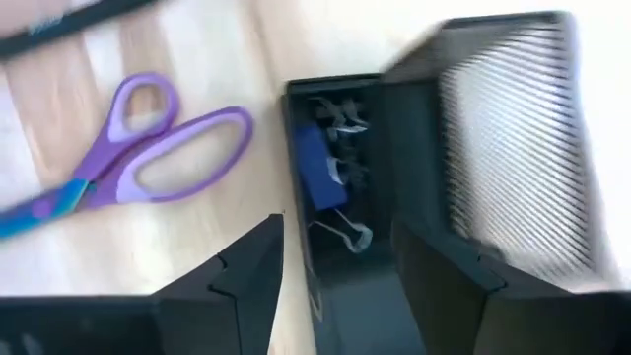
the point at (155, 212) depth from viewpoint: 193 mm
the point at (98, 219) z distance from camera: 187 mm
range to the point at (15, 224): 179 mm
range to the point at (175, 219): 195 mm
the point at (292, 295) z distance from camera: 216 mm
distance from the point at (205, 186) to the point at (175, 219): 26 mm
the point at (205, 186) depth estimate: 198 mm
